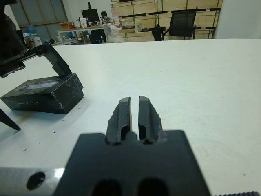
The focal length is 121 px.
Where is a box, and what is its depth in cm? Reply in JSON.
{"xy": [43, 95], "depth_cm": 15.9}
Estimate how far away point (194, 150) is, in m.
0.111
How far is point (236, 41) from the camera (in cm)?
45.7
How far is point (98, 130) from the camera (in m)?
0.141
